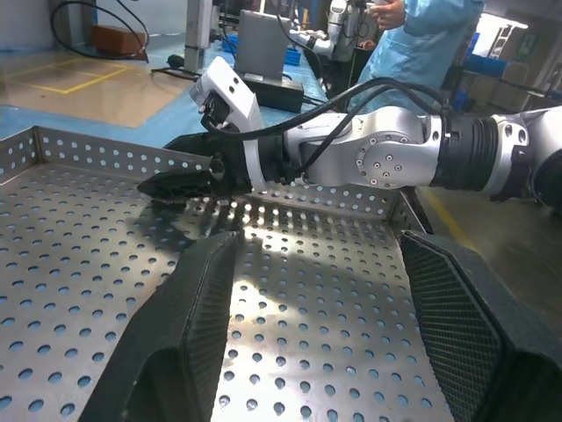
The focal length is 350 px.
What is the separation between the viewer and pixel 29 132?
36.1 centimetres

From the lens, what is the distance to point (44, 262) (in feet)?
0.821

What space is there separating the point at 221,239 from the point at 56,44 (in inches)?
45.25

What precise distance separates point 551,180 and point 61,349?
349mm

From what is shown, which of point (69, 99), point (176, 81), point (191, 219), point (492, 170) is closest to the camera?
point (492, 170)

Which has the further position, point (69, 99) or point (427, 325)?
point (69, 99)

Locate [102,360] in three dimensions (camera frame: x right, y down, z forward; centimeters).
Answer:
(-9.8, 8.1, 19.2)

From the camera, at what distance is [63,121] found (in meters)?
0.498

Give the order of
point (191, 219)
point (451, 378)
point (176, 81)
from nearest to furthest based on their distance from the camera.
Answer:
point (451, 378), point (191, 219), point (176, 81)

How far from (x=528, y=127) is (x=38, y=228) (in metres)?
0.406

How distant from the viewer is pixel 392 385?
8.25 inches

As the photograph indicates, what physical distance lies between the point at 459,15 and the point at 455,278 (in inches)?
53.31

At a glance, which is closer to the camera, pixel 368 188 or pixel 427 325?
pixel 427 325

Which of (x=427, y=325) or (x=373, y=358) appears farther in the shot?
(x=373, y=358)

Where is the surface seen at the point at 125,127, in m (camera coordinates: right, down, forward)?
(-0.232, -0.137, 0.521)

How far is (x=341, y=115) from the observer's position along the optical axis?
0.306m

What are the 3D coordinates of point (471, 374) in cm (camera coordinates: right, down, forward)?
(3.8, 3.1, 6.6)

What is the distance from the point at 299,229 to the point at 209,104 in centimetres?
14.6

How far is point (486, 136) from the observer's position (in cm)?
27.2

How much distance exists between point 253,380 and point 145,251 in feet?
0.454

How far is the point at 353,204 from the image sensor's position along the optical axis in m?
0.386

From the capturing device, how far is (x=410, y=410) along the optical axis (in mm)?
198

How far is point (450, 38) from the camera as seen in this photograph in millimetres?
1199
